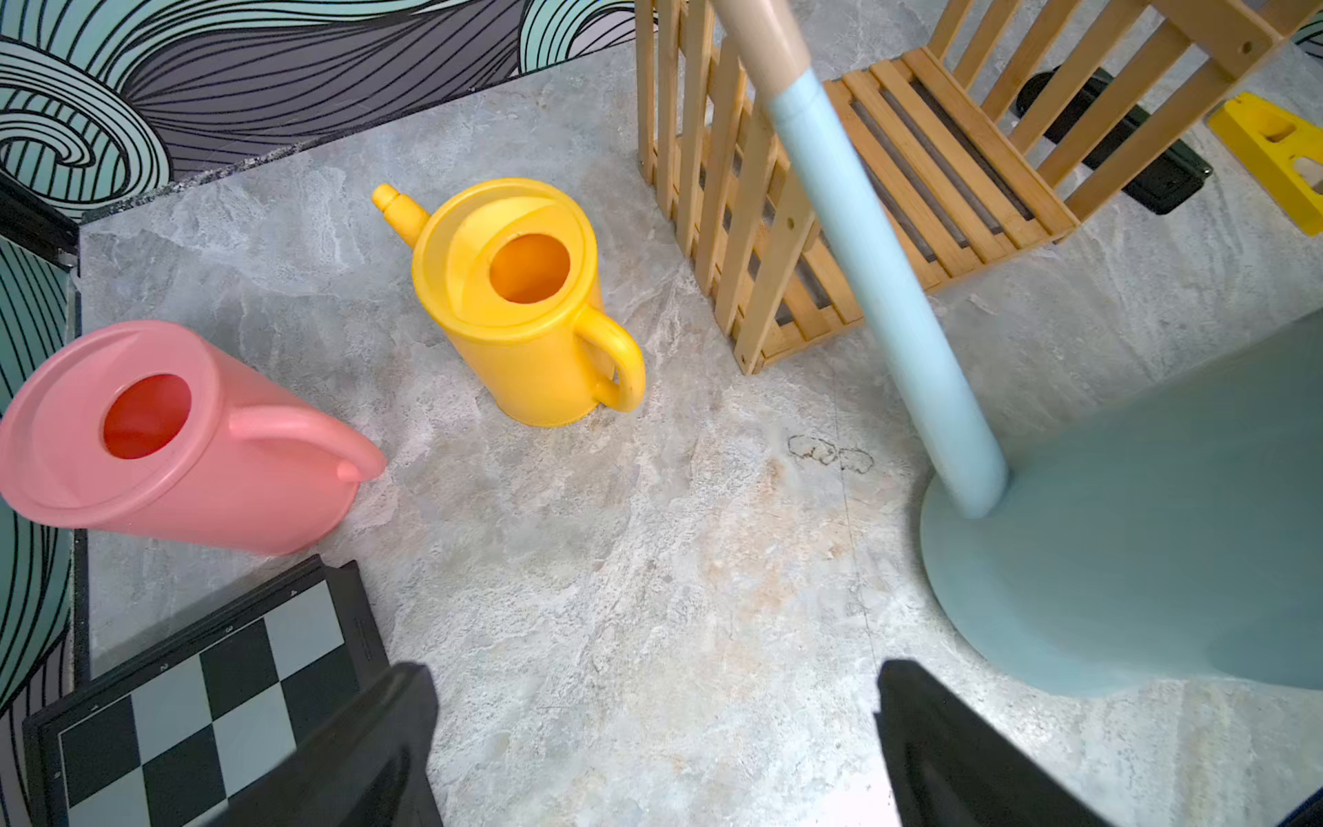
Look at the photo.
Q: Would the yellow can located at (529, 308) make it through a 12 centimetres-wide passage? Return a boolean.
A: True
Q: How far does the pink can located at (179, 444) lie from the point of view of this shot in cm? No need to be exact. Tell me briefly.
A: Roughly 20 centimetres.
